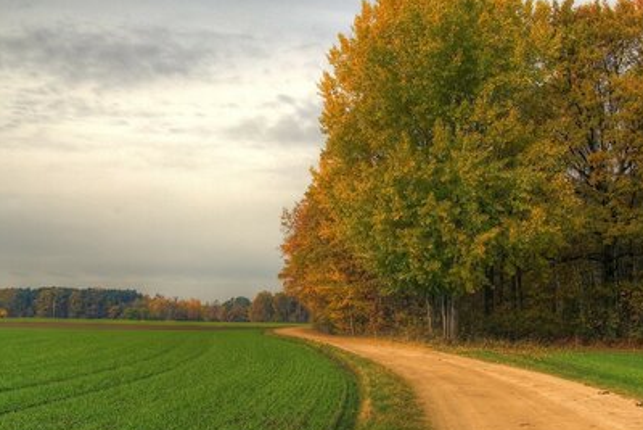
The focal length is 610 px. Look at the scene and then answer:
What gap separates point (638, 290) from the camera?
1358 inches

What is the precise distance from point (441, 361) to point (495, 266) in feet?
42.0

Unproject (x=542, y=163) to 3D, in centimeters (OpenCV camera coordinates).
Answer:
(1060, -244, 2968)

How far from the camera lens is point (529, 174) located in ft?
93.1

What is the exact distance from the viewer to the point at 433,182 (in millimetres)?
29806

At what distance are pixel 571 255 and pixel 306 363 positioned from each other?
66.0 feet

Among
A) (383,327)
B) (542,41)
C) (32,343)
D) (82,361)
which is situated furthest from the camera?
(383,327)

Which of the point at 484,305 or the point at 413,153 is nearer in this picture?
the point at 413,153

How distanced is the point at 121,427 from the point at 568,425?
8460 millimetres

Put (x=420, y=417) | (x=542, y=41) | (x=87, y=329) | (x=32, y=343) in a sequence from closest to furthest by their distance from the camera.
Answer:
(x=420, y=417) < (x=542, y=41) < (x=32, y=343) < (x=87, y=329)

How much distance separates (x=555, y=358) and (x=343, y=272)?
26.9m

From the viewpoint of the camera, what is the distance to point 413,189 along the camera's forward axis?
2982cm

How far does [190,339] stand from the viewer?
4688 centimetres

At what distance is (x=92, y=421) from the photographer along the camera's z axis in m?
12.3

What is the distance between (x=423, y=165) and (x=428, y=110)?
155 inches

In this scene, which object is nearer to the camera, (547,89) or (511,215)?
(511,215)

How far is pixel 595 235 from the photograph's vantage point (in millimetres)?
35052

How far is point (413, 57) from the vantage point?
3115 centimetres

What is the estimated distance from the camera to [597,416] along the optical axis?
12.1m

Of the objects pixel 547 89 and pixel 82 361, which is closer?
pixel 82 361

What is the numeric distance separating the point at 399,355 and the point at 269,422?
16174 millimetres

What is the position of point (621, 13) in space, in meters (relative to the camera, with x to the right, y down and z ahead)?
(16.89, -11.27, 35.45)

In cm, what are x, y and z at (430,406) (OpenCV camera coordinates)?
(244, 430, 1354)
